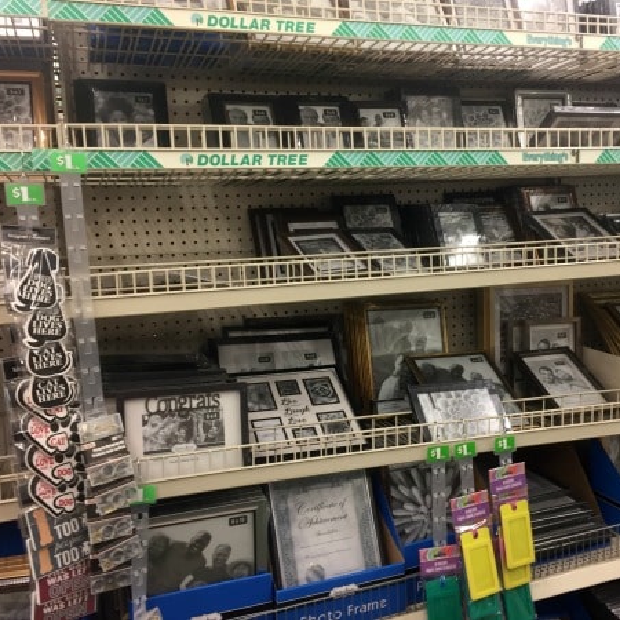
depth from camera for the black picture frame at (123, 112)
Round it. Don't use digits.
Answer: One hundred eighty centimetres.
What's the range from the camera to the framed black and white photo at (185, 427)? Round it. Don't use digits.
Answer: One hundred sixty-nine centimetres.
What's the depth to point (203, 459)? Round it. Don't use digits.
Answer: One hundred sixty-nine centimetres.
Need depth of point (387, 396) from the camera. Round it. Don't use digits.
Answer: Two hundred centimetres.
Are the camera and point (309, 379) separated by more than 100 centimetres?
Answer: Yep.
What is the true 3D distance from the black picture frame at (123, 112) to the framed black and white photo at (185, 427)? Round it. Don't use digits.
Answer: Sixty-eight centimetres.
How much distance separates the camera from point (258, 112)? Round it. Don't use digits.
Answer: One hundred ninety-one centimetres.
